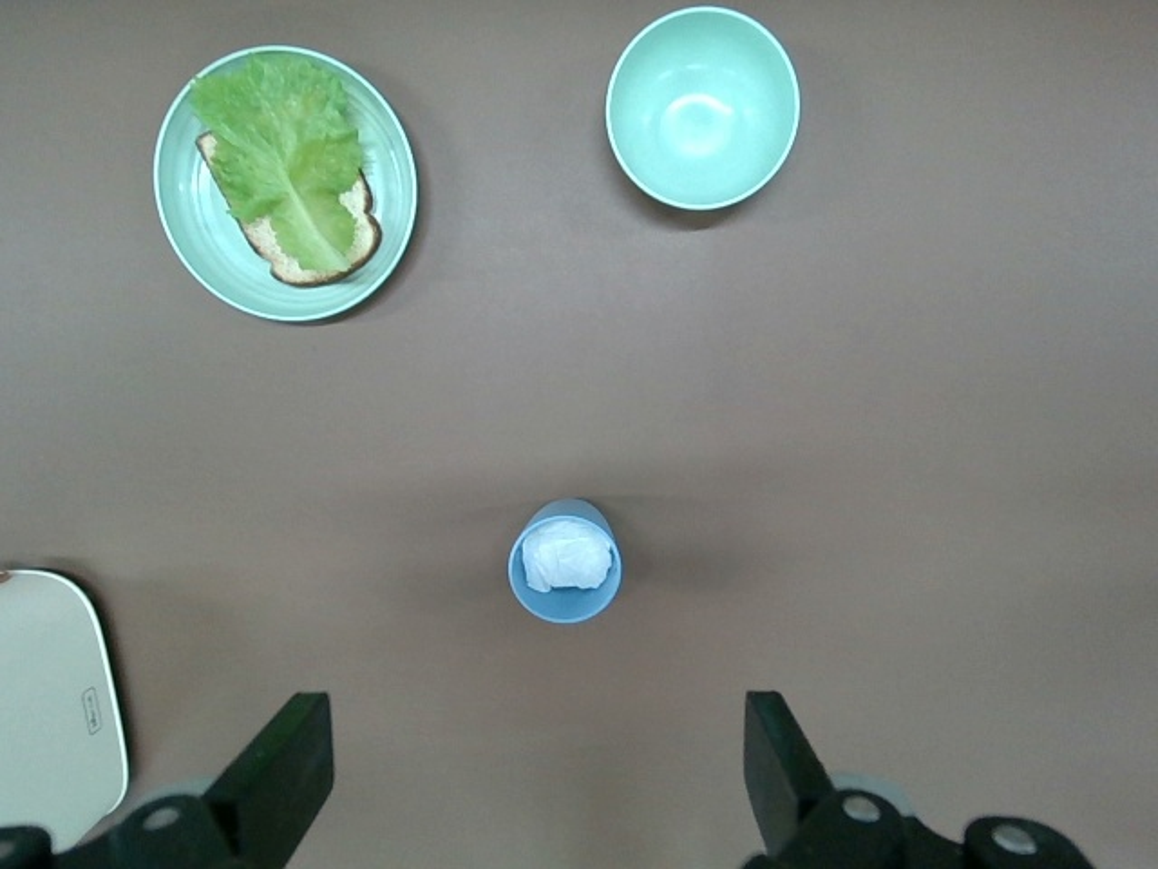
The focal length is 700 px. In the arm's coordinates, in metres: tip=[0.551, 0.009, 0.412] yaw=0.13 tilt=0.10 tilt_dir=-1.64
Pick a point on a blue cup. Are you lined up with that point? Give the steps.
Blue cup: pixel (561, 605)
Going straight down, the gripper lands at: (582, 423)
Offset right in the image ≈ -0.016 m
Offset up in the image ≈ -0.124 m
Image right, in the arm's axes = (cos(yaw), sin(yaw)) = (cos(0.13), sin(0.13)) = (0.992, 0.130)
Image up, in the arm's axes = (-sin(yaw), cos(yaw)) = (-0.130, 0.992)
Move = offset right · image right + offset up · image up = -0.016 · (0.992, 0.130) + (-0.124) · (-0.130, 0.992) = (0.000, -0.125) m
Goal = tip + move = (0.551, 0.009) + (0.000, -0.125) = (0.551, -0.116) m
Distance to move = √(0.000² + (-0.125)²) = 0.125 m
Lined up (within 0.02 m)? 0.125 ≥ 0.02, so no
